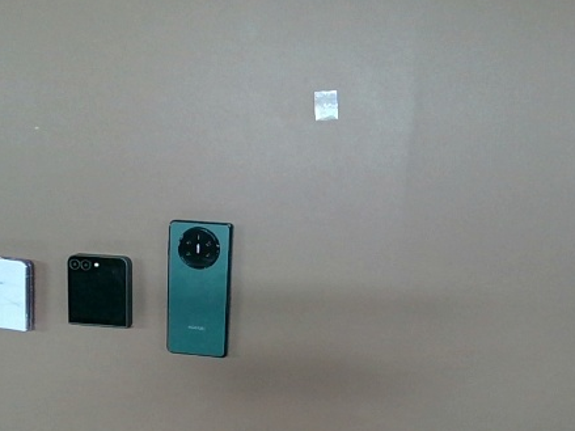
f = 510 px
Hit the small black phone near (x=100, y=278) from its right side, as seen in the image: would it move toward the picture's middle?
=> no
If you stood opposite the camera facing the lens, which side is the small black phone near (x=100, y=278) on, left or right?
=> right
